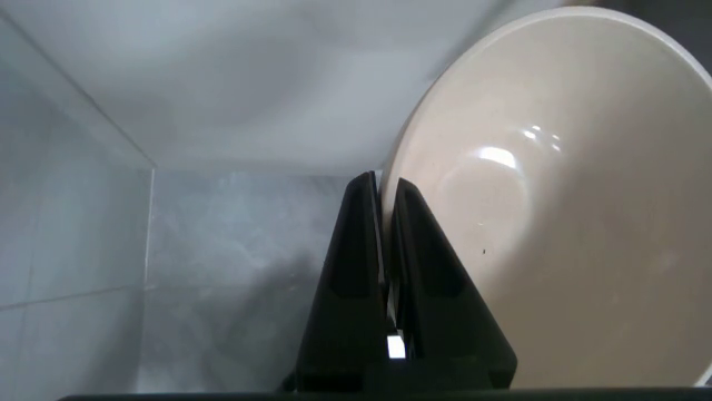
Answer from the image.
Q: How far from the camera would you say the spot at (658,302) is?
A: 14.8 centimetres
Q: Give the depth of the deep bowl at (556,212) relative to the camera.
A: 17.5 centimetres
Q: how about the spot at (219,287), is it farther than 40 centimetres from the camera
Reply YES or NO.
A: YES
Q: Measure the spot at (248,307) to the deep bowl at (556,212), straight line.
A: 69.9 centimetres
